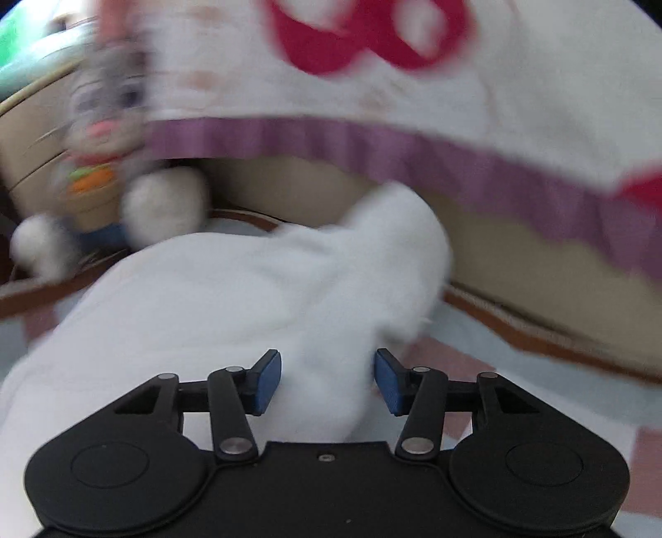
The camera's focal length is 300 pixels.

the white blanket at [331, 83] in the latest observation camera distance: 23.8 cm.
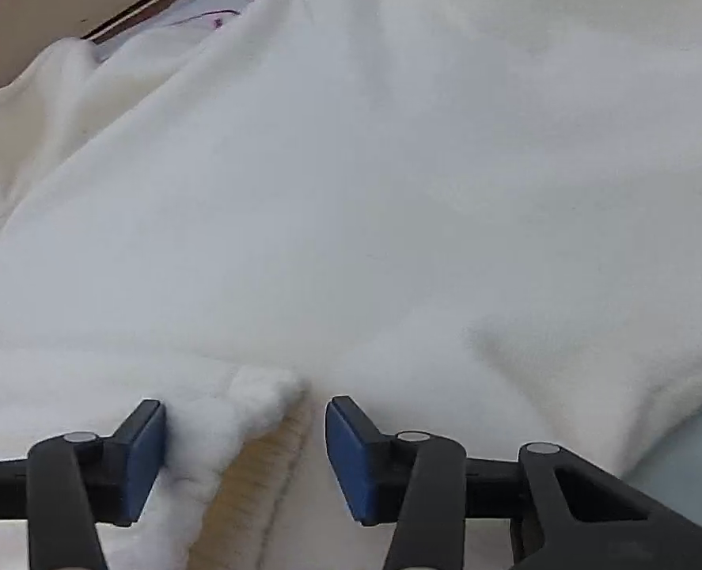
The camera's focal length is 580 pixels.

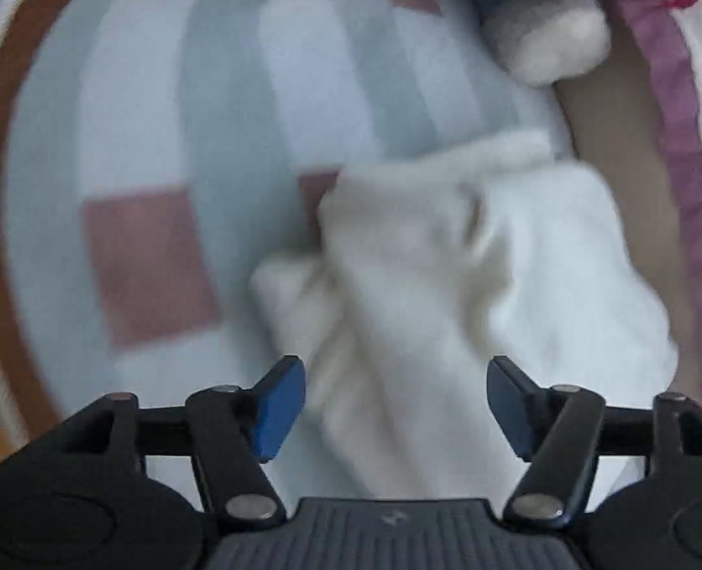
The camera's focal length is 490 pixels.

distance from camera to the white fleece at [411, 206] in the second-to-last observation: 19.8 cm.
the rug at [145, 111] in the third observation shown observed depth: 18.1 cm.
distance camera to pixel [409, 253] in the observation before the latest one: 19.0 cm.
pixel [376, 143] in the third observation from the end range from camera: 24.5 cm.
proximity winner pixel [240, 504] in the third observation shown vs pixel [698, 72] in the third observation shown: Pixel [240, 504] in the third observation shown.
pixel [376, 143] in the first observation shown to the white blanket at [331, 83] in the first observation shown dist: 7.3 cm.
